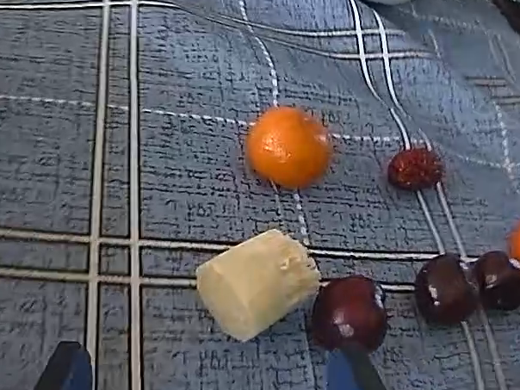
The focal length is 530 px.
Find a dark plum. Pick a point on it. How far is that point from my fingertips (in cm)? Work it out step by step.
Where the fingertips would meet: pixel (209, 352), depth ≈ 13.1 cm
Dark plum: pixel (349, 309), depth ≈ 17.6 cm
Forward = object depth - fingertip depth = 17.6 - 13.1 = 4.5 cm
Right of the fingertips ≈ 4.8 cm
Down from the fingertips ≈ -0.2 cm
Straight-line distance = sqrt(forward^2 + right^2 + down^2) = sqrt(4.5^2 + 4.8^2 + (-0.2)^2) = 6.6 cm
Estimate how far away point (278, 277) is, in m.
0.168
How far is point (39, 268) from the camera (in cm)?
17.6
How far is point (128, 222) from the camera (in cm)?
19.7
